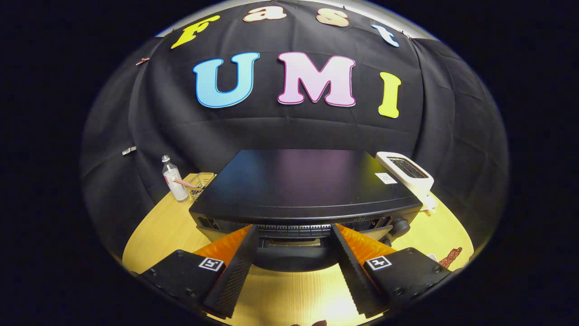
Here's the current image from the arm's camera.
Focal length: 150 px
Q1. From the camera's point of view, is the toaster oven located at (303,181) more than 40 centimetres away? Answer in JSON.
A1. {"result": false}

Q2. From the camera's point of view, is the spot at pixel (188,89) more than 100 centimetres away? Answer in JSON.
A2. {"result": false}

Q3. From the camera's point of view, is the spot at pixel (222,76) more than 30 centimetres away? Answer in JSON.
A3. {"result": true}

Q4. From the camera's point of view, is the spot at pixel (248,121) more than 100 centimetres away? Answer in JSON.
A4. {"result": false}

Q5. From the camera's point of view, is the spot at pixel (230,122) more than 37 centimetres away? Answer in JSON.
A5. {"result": true}

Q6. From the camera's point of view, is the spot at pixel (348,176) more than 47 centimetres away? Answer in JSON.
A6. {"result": false}

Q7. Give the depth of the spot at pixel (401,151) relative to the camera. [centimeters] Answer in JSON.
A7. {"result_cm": 73.2}

